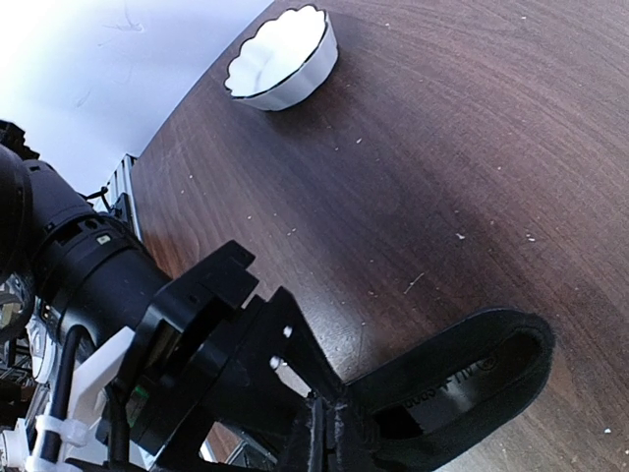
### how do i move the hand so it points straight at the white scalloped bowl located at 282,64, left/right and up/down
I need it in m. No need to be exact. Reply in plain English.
The in-plane displacement between the gripper axis and the white scalloped bowl located at 282,64 amounts to 0.05 meters to the left and 0.13 meters up.

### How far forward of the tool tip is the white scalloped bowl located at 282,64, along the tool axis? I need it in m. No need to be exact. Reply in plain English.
For the fingertips to be even with the white scalloped bowl located at 282,64, the arm must advance 0.35 meters.

